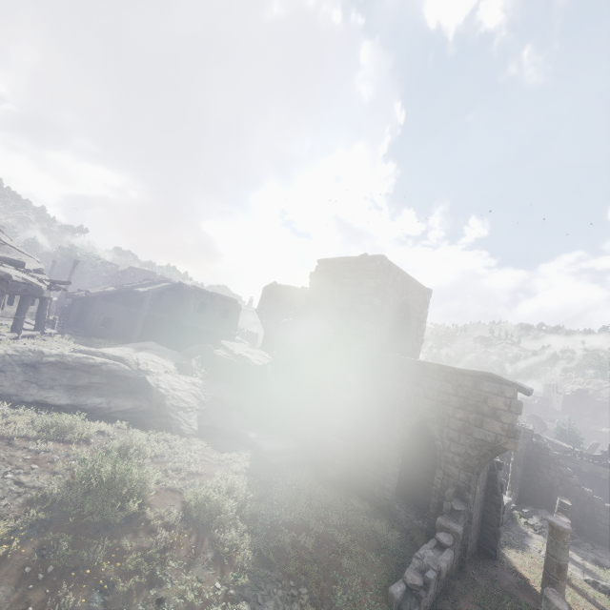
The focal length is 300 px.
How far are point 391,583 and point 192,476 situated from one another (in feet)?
21.2

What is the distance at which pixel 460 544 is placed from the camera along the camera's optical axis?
34.1ft

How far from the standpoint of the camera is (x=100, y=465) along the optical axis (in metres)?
7.90

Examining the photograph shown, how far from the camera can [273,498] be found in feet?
32.6

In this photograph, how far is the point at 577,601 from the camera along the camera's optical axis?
38.9ft

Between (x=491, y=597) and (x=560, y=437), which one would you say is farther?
(x=560, y=437)

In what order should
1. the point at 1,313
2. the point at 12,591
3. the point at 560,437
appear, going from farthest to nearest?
the point at 560,437 → the point at 1,313 → the point at 12,591

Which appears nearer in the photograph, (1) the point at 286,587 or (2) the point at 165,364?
(1) the point at 286,587

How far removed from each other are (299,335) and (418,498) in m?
9.80

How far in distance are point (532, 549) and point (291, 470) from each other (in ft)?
45.5

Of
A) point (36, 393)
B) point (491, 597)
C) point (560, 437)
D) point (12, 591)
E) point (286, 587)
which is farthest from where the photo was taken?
point (560, 437)

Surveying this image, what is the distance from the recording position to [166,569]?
20.6ft

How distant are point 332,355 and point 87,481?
406 inches

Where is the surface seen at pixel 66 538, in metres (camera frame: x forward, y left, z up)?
(6.21, 4.87, -4.75)

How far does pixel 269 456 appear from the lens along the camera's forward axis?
12945 mm

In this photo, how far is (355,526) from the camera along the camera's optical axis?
10125mm

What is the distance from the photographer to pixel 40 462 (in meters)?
7.80

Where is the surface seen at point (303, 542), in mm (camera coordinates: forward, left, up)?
(8500, 40, -6627)

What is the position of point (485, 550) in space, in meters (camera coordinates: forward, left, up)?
(12.52, -7.41, -10.07)

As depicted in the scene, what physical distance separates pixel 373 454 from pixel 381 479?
1.02 metres

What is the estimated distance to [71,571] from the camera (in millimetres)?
5734

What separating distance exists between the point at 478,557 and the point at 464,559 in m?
2.83

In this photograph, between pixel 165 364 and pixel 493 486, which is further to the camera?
pixel 165 364
